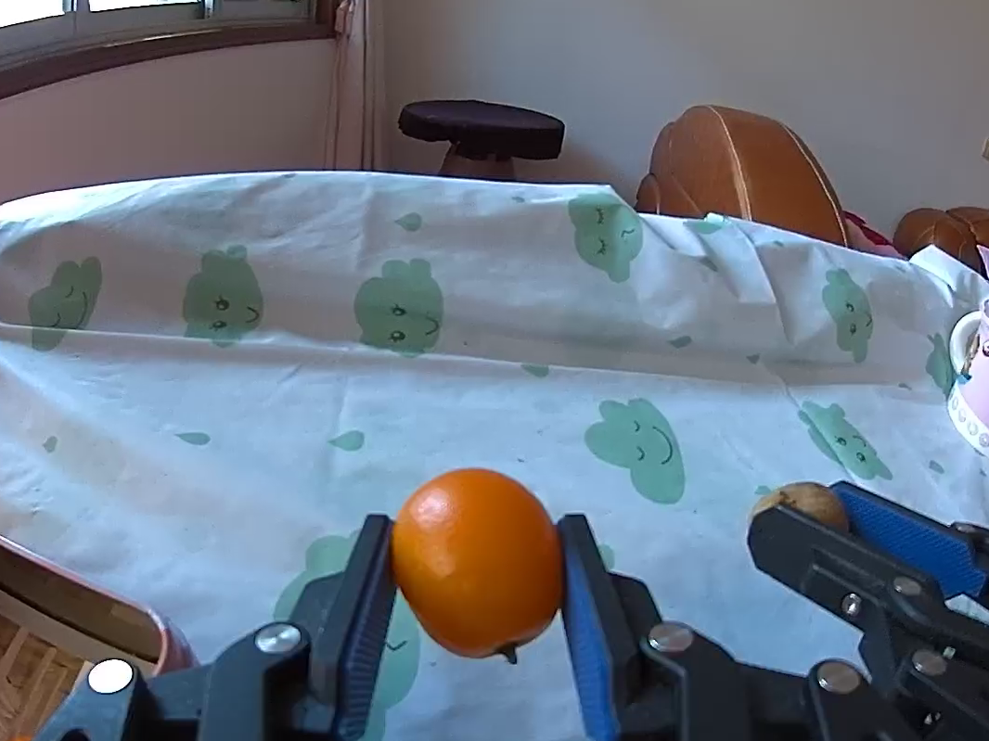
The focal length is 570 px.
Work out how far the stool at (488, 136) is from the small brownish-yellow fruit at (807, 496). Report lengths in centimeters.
Roughly 185.6 cm in a straight line.
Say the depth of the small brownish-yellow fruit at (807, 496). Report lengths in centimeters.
Close to 13.0 cm.
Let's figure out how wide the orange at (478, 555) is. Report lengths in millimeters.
I'd put it at 36 mm.
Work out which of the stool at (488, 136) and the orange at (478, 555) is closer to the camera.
It looks like the orange is nearer.
